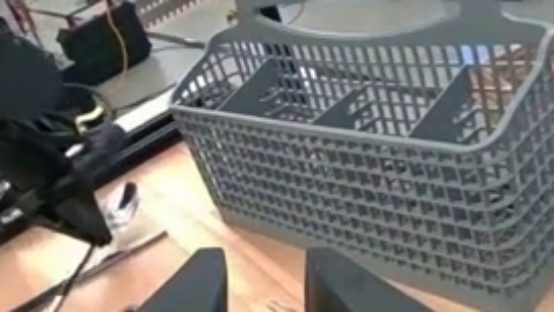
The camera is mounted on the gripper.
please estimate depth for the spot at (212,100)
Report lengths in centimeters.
58.9
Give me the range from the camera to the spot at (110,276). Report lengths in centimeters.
61.5
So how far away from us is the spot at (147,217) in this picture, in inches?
27.2
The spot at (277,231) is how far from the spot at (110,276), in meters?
0.172
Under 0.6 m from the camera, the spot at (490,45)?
Yes.
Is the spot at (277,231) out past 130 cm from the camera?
No.
